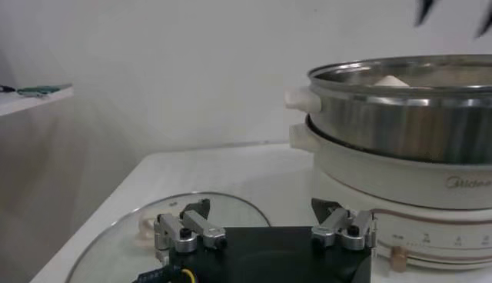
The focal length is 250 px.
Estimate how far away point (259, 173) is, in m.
0.557
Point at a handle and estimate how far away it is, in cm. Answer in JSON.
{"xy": [301, 99], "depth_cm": 33.3}
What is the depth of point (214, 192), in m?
0.488
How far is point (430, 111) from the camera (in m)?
0.227
